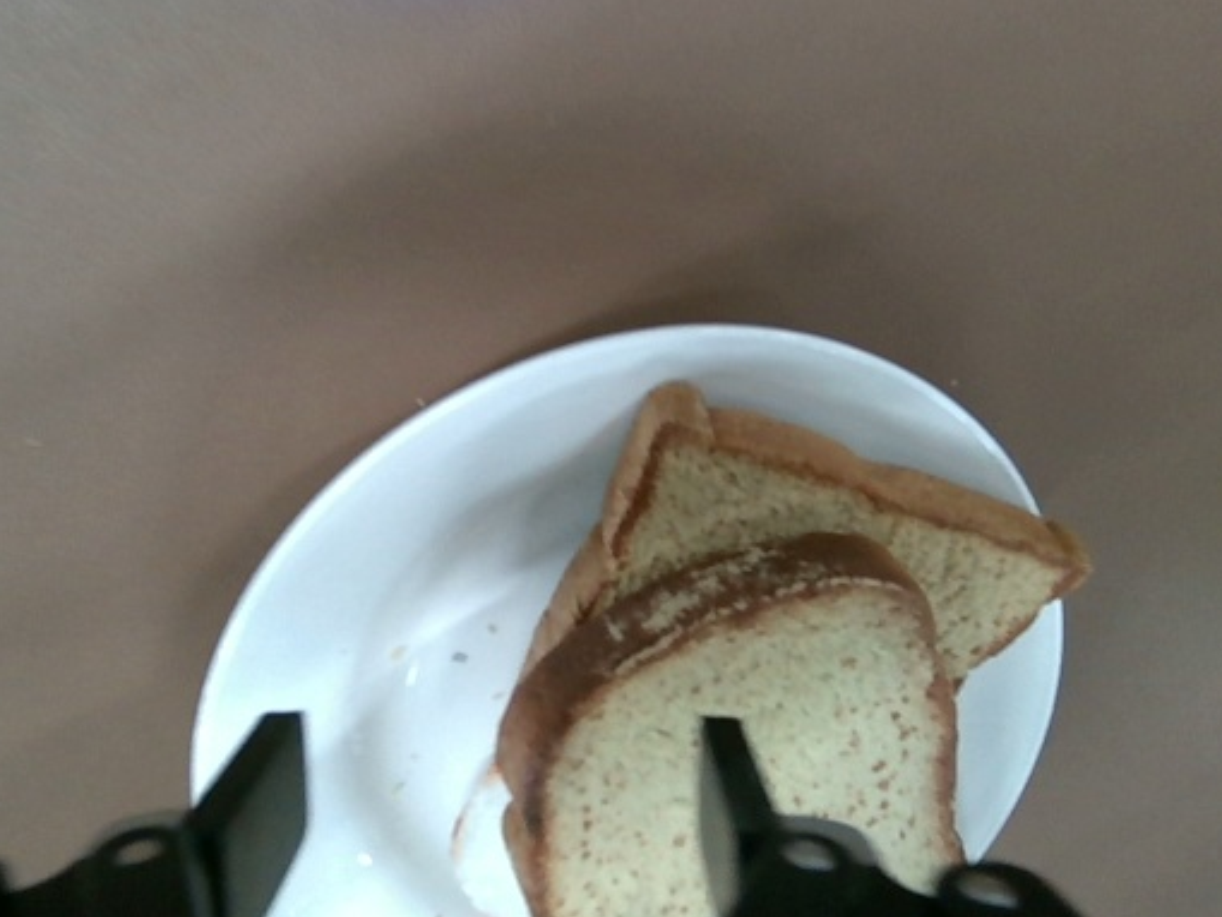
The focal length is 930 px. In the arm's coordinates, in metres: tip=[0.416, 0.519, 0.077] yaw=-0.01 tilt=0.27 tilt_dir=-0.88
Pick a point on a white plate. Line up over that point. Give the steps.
White plate: at (394, 589)
Spot straight below the gripper: (472, 570)
Error right in the picture ≈ -0.020 m
Error up in the picture ≈ 0.000 m
Picture right, in the arm's axes = (cos(yaw), sin(yaw)) = (cos(-0.01), sin(-0.01)) = (1.000, -0.010)
Picture up, in the arm's axes = (-sin(yaw), cos(yaw)) = (0.010, 1.000)
Move = error right × picture right + error up × picture up = -0.020 × (1.000, -0.010) + 0.000 × (0.010, 1.000) = (-0.020, 0.000) m
Target = tip + move = (0.416, 0.519) + (-0.020, 0.000) = (0.396, 0.519) m
Length of the move = √((-0.020)² + 0.000²) = 0.02000 m
Lined up already (within 0.02 m)? 0.02000 ≥ 0.02, so no
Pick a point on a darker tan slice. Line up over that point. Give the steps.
Darker tan slice: at (853, 529)
Spot straight below the gripper: (472, 570)
Error right in the picture ≈ 0.084 m
Error up in the picture ≈ 0.018 m
Picture right, in the arm's axes = (cos(yaw), sin(yaw)) = (cos(-0.01), sin(-0.01)) = (1.000, -0.010)
Picture up, in the arm's axes = (-sin(yaw), cos(yaw)) = (0.010, 1.000)
Move = error right × picture right + error up × picture up = 0.084 × (1.000, -0.010) + 0.018 × (0.010, 1.000) = (0.084, 0.017) m
Target = tip + move = (0.416, 0.519) + (0.084, 0.017) = (0.500, 0.536) m
Length of the move = √(0.084² + 0.017²) = 0.086 m
Lined up already (within 0.02 m)? 0.086 ≥ 0.02, so no
